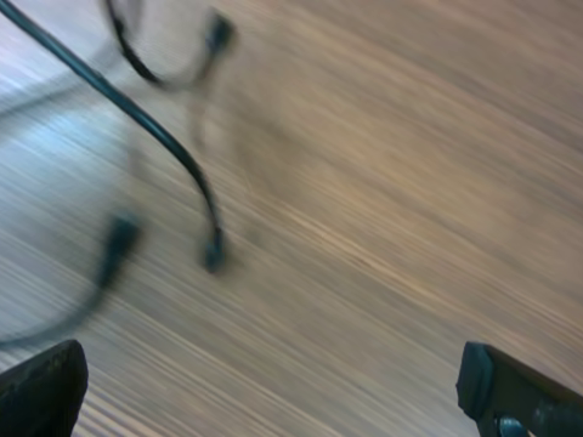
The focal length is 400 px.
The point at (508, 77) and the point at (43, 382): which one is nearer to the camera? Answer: point at (43, 382)
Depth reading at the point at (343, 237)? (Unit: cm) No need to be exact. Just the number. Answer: 24
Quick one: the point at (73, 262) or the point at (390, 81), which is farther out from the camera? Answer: point at (390, 81)
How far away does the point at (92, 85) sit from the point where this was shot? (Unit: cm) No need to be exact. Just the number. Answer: 25
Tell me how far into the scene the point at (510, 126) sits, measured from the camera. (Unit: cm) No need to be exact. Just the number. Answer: 27
